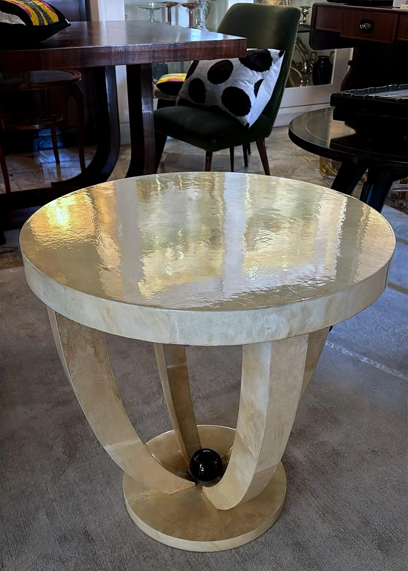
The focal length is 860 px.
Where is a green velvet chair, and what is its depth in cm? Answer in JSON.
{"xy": [226, 125], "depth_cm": 350.2}
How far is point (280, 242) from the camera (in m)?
1.590
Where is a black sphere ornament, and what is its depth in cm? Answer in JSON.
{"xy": [206, 464], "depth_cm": 187.2}
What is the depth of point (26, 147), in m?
4.699
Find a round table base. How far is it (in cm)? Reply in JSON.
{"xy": [195, 507], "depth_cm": 185.6}
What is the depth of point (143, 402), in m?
2.202
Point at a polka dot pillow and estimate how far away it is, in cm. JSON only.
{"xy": [234, 84], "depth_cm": 348.6}
